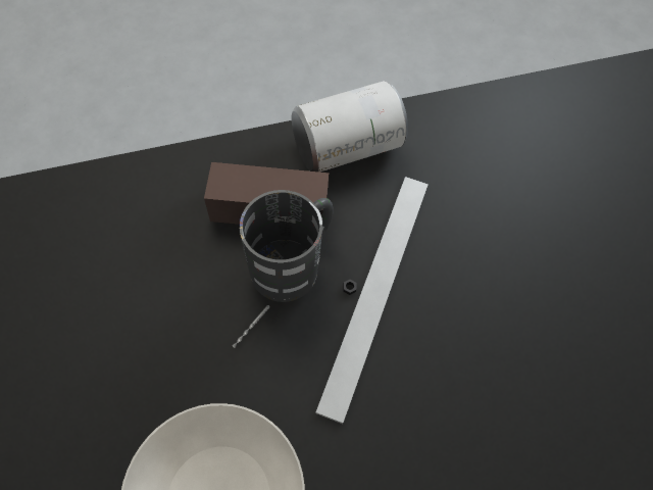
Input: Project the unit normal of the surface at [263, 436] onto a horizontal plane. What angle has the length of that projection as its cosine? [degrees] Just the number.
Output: 38
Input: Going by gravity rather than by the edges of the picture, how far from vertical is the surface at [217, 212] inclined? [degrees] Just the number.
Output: 0
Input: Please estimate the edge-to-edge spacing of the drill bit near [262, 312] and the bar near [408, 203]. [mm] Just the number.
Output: 80
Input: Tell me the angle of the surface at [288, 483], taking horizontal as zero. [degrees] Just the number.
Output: 51
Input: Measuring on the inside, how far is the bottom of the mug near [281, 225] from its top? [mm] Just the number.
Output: 91
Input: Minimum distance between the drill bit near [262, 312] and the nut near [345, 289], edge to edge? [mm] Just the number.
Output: 75
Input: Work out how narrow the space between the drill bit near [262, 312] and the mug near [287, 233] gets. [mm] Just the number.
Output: 7
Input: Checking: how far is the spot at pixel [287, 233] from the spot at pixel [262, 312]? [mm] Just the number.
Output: 85
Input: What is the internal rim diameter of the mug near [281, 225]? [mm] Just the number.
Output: 68
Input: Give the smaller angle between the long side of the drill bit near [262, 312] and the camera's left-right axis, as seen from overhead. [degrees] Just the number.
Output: 53
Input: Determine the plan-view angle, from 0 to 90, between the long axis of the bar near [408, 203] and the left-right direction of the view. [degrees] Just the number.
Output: 69
